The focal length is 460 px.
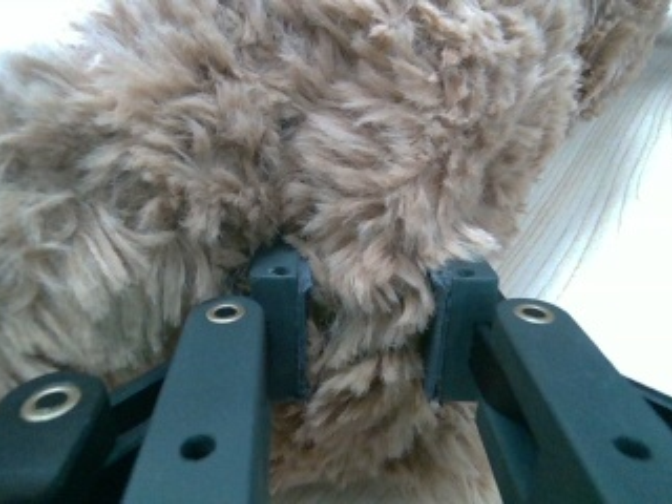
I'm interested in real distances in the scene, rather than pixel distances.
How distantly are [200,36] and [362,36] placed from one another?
1.16 inches

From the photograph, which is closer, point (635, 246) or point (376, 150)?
point (376, 150)

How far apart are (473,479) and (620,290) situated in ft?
0.32

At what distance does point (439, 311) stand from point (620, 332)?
102 mm

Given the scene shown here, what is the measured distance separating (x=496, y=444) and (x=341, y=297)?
0.115ft

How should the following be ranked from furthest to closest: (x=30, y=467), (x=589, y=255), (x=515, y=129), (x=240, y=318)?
(x=589, y=255) → (x=515, y=129) → (x=240, y=318) → (x=30, y=467)

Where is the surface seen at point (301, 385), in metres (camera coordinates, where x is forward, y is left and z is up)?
(0.085, 0.007, -0.025)

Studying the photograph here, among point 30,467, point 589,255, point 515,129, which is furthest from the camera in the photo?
point 589,255

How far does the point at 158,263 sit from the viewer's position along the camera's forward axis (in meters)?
0.08

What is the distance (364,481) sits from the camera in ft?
0.34

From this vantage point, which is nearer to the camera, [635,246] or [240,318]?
[240,318]

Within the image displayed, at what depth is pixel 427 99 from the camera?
8.5 centimetres

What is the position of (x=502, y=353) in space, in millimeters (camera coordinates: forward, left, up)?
(72, -26, -16)

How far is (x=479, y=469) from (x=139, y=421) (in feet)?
0.24

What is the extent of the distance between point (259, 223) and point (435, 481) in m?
0.07

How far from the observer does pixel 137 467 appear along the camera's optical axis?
0.158 ft

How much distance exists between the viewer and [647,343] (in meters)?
0.15

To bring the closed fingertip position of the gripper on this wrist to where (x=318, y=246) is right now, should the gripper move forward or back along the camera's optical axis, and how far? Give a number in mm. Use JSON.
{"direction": "back", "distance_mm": 20}

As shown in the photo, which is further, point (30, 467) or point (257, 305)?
point (257, 305)

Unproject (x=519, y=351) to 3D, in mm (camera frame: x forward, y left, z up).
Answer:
(68, -27, -15)

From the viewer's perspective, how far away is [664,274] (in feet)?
0.54

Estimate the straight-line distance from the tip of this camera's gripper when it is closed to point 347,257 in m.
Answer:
0.02

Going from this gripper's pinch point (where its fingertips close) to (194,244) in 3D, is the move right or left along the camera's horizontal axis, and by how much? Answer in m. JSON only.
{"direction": "left", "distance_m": 0.029}

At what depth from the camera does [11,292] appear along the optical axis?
0.08m

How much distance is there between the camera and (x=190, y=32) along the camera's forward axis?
0.268ft

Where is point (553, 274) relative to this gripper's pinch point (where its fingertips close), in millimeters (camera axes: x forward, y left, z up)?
(60, -77, -13)

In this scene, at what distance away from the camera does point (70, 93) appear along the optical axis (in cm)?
7.6
